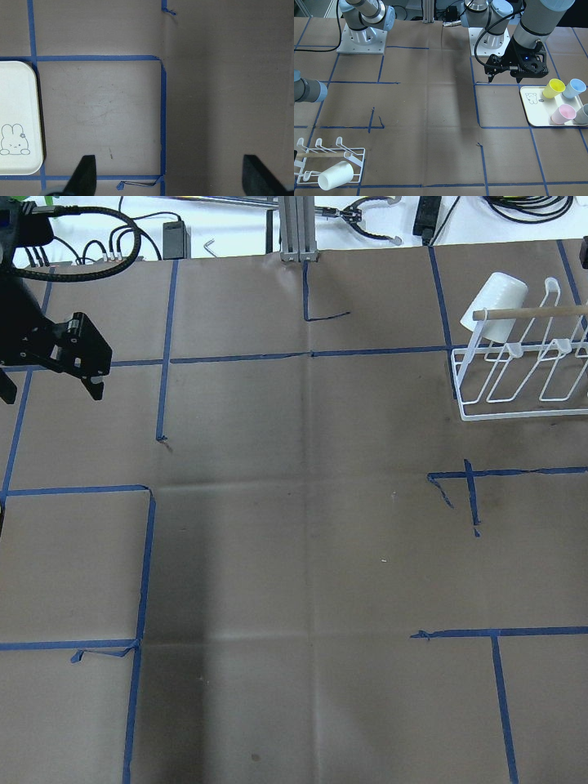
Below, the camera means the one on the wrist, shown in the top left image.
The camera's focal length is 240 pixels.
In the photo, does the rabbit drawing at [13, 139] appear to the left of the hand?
yes

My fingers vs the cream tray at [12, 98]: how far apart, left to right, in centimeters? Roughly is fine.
left 28cm

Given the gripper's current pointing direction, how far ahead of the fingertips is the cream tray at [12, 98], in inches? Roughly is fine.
~12in

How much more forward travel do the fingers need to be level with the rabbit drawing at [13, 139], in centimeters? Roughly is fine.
~30cm

